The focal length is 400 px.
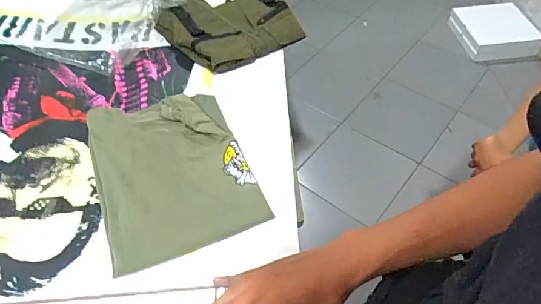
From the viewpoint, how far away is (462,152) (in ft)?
5.493

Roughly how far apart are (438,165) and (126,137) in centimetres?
138.1

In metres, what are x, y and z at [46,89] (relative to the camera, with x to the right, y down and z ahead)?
(-0.419, -0.117, 0.749)

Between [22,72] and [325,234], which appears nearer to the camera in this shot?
[22,72]

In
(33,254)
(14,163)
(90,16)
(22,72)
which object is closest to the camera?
(33,254)

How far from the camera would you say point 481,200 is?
0.401 metres

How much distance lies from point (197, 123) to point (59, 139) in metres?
0.242

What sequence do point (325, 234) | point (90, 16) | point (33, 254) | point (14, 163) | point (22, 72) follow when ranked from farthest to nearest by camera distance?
point (325, 234) → point (90, 16) → point (22, 72) → point (14, 163) → point (33, 254)

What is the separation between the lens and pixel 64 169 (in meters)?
0.645

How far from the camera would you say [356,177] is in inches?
66.06

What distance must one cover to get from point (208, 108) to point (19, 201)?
32.1 cm

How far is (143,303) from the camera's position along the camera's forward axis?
0.468 m

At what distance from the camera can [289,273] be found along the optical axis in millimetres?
409

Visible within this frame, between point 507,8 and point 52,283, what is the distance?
2.457 metres

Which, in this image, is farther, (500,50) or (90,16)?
(500,50)

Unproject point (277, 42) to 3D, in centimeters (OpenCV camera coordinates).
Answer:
(1.5, -21.8, 78.7)

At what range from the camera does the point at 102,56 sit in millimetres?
793

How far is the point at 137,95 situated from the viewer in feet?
2.463

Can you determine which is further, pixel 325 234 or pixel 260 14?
pixel 325 234

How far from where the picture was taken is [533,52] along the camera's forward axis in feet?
6.511

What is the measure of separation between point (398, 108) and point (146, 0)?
1445mm

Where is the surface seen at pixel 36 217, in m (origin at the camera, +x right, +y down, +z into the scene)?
(-0.344, 0.096, 0.593)

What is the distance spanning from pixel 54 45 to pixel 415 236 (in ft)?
2.618
